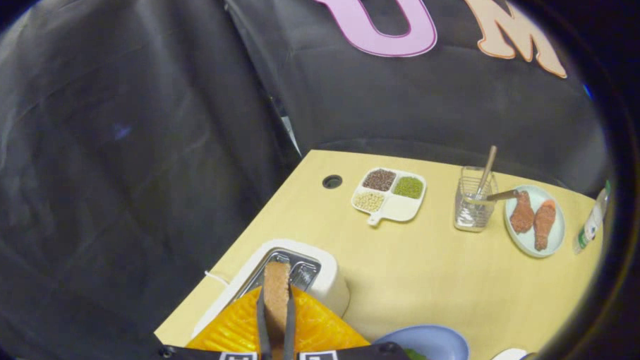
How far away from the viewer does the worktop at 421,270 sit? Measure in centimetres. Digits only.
36.5
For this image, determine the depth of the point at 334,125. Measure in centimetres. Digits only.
75.6
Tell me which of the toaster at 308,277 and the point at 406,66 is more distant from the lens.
point at 406,66
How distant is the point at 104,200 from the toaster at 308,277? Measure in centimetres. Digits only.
48.9
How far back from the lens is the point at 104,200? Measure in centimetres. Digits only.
34.9
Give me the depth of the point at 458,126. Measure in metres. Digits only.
0.563
